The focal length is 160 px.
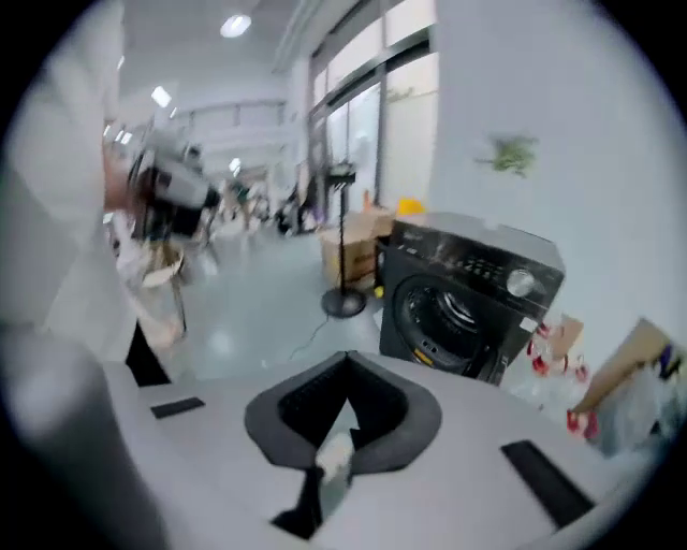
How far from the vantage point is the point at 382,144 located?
1.72 m

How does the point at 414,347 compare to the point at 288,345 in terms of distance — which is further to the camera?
the point at 288,345

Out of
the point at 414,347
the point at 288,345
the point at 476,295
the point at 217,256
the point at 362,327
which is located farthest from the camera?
the point at 217,256

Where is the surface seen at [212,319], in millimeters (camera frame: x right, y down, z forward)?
(-1303, 448, 1285)

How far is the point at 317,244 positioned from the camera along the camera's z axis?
288.5 cm

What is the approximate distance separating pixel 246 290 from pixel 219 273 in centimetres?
89.9

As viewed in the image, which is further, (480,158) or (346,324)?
(346,324)

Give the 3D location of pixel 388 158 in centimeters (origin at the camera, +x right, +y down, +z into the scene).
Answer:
(51.8, -142.4, 173.0)

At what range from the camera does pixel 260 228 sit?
4.25 metres

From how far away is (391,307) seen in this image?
2.550 ft

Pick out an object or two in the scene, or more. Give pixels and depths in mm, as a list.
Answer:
- machine [462,302]: 434 mm

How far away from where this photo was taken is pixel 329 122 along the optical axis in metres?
2.43

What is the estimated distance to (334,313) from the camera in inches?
52.91

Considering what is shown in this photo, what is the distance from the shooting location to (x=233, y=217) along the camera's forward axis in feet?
12.64

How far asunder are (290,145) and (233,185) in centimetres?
186.1

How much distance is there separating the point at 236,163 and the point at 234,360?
5028 millimetres

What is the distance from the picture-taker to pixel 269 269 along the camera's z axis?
85.00 inches

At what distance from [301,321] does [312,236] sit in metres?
2.31
